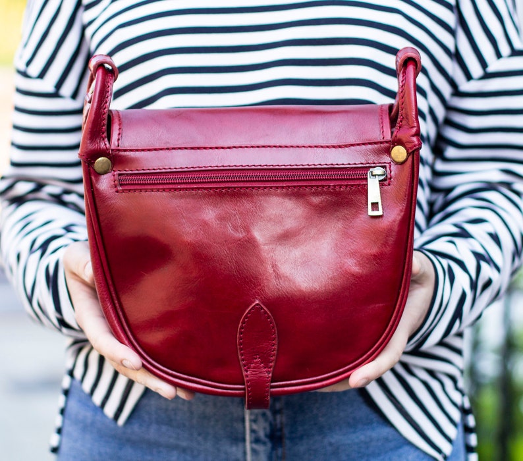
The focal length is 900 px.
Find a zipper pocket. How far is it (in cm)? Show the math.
Position in the image: (259, 180)
Edges: (116, 180), (385, 178)
Span in the image = sqrt((385 - 116)**2 + (180 - 178)**2) = 269 px
Physical span ~ 19.8 cm
Depth = focal length * physical span / span in the image = 900 * 19.8 / 269 = 66.2 cm
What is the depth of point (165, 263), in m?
0.67
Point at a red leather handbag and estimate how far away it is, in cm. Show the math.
Position in the image: (251, 235)
Edges: (87, 227), (412, 238)
Span in the image = sqrt((412 - 87)**2 + (238 - 227)**2) = 325 px
Physical span ~ 24.1 cm
Depth = focal length * physical span / span in the image = 900 * 24.1 / 325 = 66.7 cm
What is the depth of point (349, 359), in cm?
68.7
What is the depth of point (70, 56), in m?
0.82
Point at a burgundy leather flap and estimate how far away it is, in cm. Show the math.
Position in the image: (251, 126)
Edges: (112, 128), (389, 122)
Span in the image = sqrt((389 - 112)**2 + (128 - 122)**2) = 277 px
Physical span ~ 20.6 cm
Depth = focal length * physical span / span in the image = 900 * 20.6 / 277 = 66.9 cm
